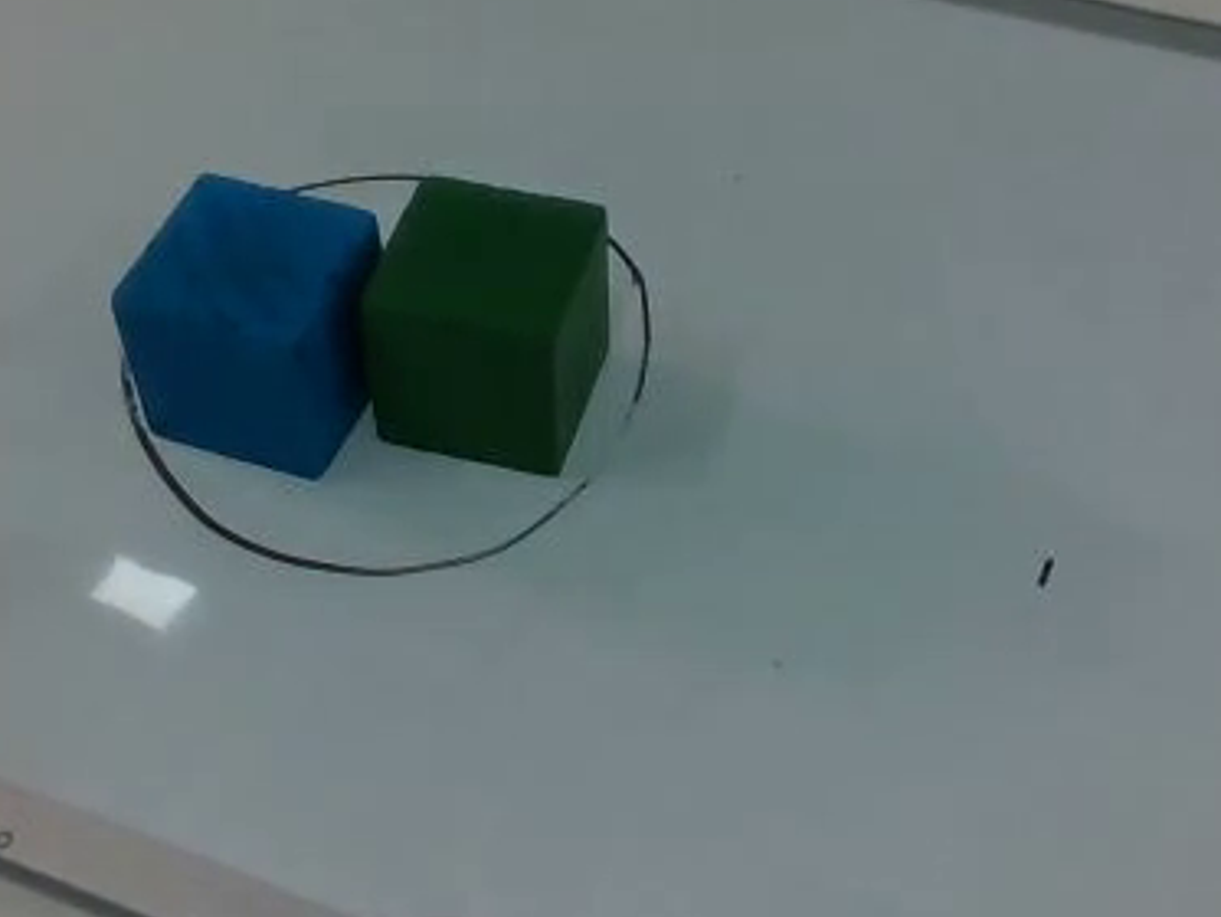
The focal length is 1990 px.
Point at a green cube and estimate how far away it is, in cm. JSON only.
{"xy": [486, 293], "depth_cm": 46.9}
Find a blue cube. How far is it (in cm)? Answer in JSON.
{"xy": [240, 306], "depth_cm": 47.1}
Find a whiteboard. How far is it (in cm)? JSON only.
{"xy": [931, 767], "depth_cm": 44.1}
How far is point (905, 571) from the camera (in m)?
0.477
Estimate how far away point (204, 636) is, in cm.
47.4
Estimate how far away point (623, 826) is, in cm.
43.5
